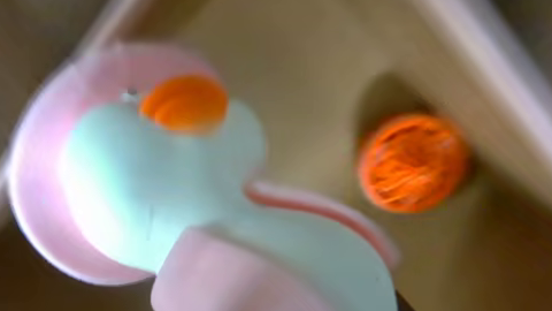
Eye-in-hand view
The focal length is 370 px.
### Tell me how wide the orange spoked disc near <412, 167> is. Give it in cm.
5.3 cm

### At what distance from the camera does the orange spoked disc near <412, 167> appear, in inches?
7.3 in

